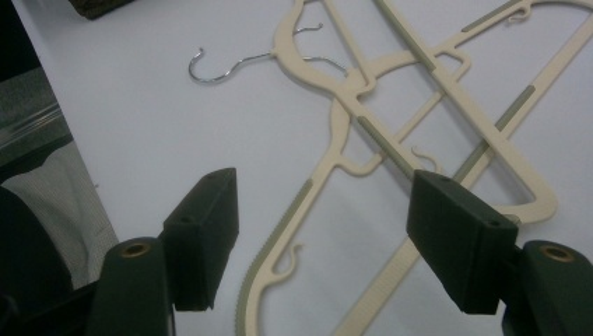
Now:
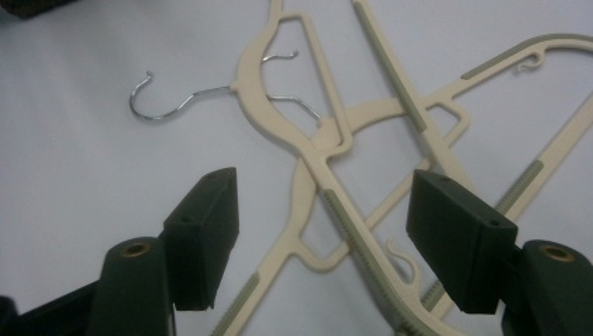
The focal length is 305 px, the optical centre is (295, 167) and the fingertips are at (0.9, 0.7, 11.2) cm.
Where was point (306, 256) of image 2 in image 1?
[348, 165]
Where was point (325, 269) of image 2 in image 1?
[364, 173]
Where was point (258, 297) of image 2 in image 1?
[312, 196]
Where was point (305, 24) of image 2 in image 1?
[326, 3]
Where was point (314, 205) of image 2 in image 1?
[350, 129]
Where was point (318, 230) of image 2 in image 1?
[355, 147]
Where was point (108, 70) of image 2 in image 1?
[166, 49]
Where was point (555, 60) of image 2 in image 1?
[541, 12]
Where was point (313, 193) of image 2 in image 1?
[349, 121]
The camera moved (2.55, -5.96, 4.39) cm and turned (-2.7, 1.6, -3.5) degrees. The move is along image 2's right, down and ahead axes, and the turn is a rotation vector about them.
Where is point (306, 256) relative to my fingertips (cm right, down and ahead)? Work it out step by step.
Same point in image 1: (348, 165)
Lens distortion: small
With the camera's turn undone = (348, 165) rotated by (2.7, -1.6, 3.5) degrees = (340, 154)
Parallax in y = 154 - 256 = -102 px
Pixels from centre = 154 - 167 = -13 px
Depth = (focal length * move down - pixels from centre * move ahead) / parallax = (305 * (-5.96) - (-13) * 4.39) / (-102) = (-1817.8 - (-57.07)) / (-102) = -1760.73 / (-102) = 17.3 cm
Right of the camera = (x - centre x) * depth / focal length = (306 - 295) * 17.3 / 305 = 0.6 cm
Down from the camera = (y - centre y) * depth / focal length = (256 - 167) * 17.3 / 305 = 5.0 cm
From the fingertips = (right, down, depth) - fingertips = (0.6, 5.0, 17.3) - (0.9, 0.7, 11.2) = (-0.3, 4.3, 6.1) cm
If I closed now, would that point be between the fingertips? no
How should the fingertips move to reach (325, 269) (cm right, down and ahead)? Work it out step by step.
Same point in image 1: (364, 173)
Lens distortion: small
With the camera's turn undone = (364, 173) rotated by (2.7, -1.6, 3.5) degrees = (355, 163)
Parallax in y = 163 - 269 = -106 px
Pixels from centre = 163 - 167 = -4 px
Depth = (focal length * move down - pixels from centre * move ahead) / parallax = (305 * (-5.96) - (-4) * 4.39) / (-106) = (-1817.8 - (-17.56)) / (-106) = -1800.24 / (-106) = 17.0 cm
Right of the camera = (x - centre x) * depth / focal length = (325 - 295) * 17.0 / 305 = 1.7 cm
Down from the camera = (y - centre y) * depth / focal length = (269 - 167) * 17.0 / 305 = 5.7 cm
From the fingertips = (right, down, depth) - fingertips = (1.7, 5.7, 17.0) - (0.9, 0.7, 11.2) = (0.8, 5.0, 5.8) cm
If I closed now, would that point be between the fingertips? no
